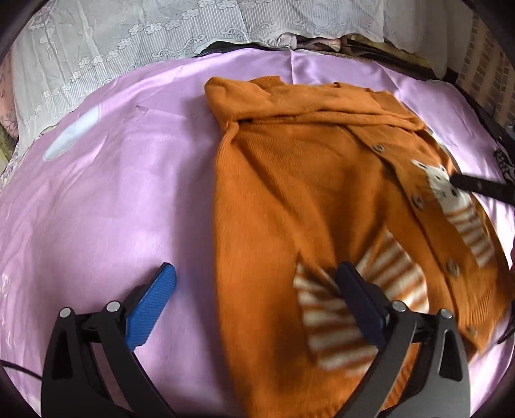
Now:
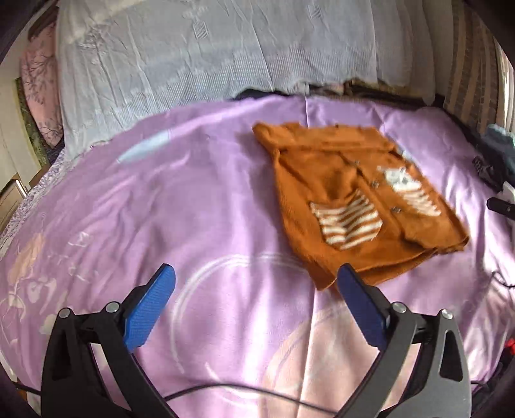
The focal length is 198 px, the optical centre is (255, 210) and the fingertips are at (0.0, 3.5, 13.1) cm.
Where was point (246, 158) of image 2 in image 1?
[184, 139]
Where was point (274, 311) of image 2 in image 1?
out of view
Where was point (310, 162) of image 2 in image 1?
[294, 144]
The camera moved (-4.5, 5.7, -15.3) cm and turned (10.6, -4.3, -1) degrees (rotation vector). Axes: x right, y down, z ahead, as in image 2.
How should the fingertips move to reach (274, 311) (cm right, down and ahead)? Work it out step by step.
Match in image 1: out of view, so can't triangulate
Estimated depth ≈ 15.3 cm
Right of the camera ≈ 1.6 cm
Down from the camera ≈ 8.6 cm
Offset = (right, down, depth) − fingertips = (1.6, 8.6, 15.3) − (0.0, 3.5, 13.1) = (1.6, 5.1, 2.2) cm
Between the fingers? no
